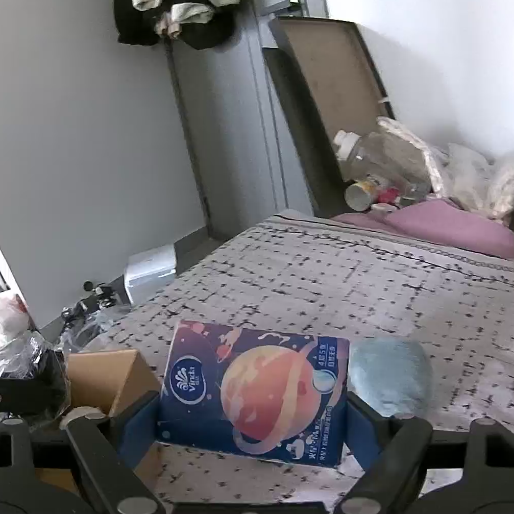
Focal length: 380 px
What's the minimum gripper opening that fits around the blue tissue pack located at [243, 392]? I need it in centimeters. 4.5
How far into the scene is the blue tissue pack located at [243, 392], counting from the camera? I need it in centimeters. 12.8
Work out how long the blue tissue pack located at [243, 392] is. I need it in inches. 2.5
